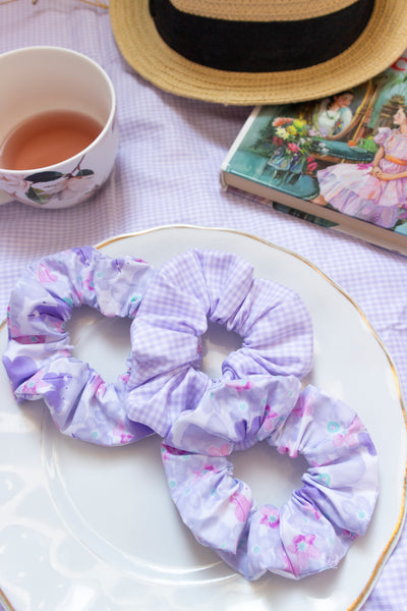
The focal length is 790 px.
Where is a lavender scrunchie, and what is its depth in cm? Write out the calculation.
Position in the image: (306, 507)
Edges: (168, 434), (369, 515)
Apparent span = sqrt((369 - 168)^2 + (515 - 434)^2) = 217 px
Real span ≈ 11.0 cm
Depth = focal length * real span / apparent span = 790 * 11.0 / 217 = 40.0 cm
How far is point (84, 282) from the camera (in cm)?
44.1
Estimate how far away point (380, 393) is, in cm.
42.8
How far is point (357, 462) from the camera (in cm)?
39.9
